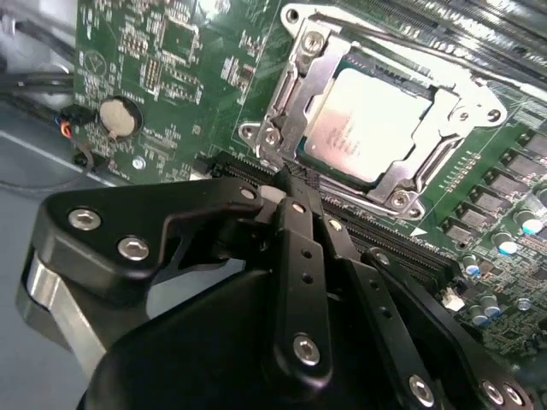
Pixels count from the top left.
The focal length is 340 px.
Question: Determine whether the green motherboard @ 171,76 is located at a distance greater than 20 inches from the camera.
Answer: no

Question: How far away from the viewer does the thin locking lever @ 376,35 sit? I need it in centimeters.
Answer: It's roughly 13.4 centimeters from the lens.

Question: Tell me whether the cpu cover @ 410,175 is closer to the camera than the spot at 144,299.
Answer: no

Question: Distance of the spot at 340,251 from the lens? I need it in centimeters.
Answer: It's roughly 10.9 centimeters from the lens.

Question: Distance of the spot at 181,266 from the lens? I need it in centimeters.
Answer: I'd say 9.7 centimeters.

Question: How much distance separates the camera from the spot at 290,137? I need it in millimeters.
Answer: The camera is 159 millimeters from the spot at 290,137.

